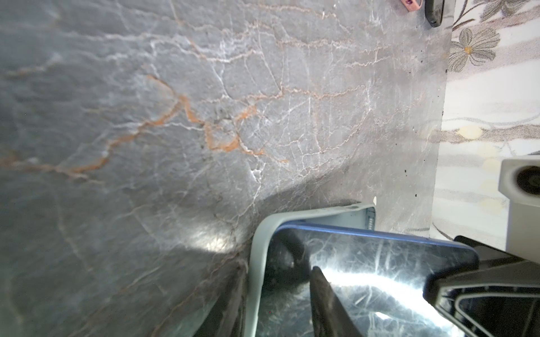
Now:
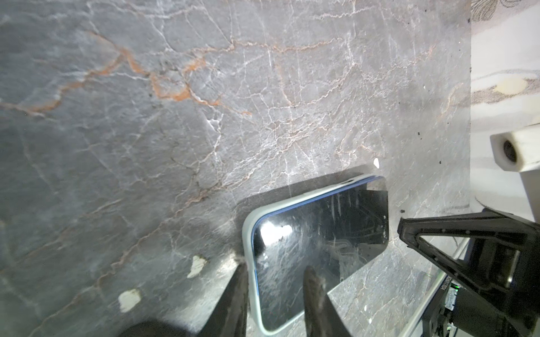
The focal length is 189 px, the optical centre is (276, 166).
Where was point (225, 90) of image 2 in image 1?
[270, 138]
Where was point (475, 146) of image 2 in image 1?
[437, 178]
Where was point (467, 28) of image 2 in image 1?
[445, 77]
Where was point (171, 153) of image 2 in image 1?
[214, 209]
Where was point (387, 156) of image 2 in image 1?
[382, 193]
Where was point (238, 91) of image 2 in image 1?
[280, 139]
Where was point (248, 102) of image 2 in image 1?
[287, 150]
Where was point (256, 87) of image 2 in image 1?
[295, 134]
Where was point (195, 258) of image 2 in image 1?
hidden
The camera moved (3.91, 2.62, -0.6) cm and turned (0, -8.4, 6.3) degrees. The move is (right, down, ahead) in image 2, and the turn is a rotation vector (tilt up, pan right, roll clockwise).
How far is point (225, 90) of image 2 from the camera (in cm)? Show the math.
In image 1: (270, 138)
Lens distortion: small
With the camera's turn undone = (270, 138) rotated by (0, 8.4, -6.3) degrees = (295, 137)
Shift in x = 295 - 225 = 70 px
Pixels from centre = 295 - 276 = 19 px
Depth = (focal length * move right - pixels from centre * move ahead) / shift = (189 * 3.91 - 19 * (-0.6)) / 70 = (738.99 - (-11.4)) / 70 = 750.39 / 70 = 10.7 cm
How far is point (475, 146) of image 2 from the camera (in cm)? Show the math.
In image 1: (437, 178)
Lens distortion: small
With the camera's turn undone = (437, 178) rotated by (0, 8.4, -6.3) degrees = (492, 158)
Shift in x = 492 - 475 = 17 px
Pixels from centre = 492 - 276 = 216 px
Depth = (focal length * move right - pixels from centre * move ahead) / shift = (189 * 3.91 - 216 * (-0.6)) / 17 = (738.99 - (-129.6)) / 17 = 868.59 / 17 = 51.1 cm
